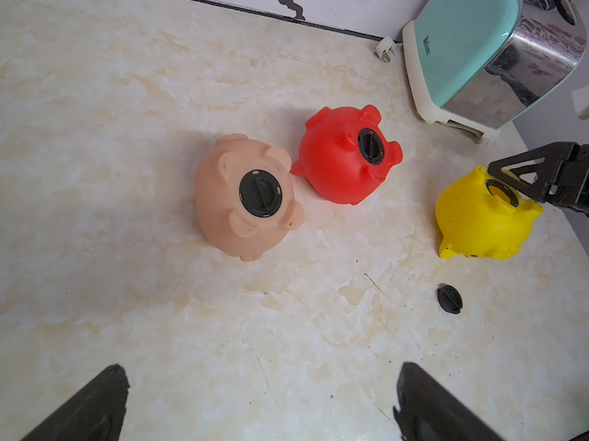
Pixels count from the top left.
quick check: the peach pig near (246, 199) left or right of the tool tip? To reach the peach pig near (246, 199), the hand has to go left.
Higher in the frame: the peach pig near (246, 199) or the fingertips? The peach pig near (246, 199) is higher in the frame.
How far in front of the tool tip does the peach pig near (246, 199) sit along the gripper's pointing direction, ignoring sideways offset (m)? Measured along the approach axis, the fingertips are short of the peach pig near (246, 199) by 0.177 metres.
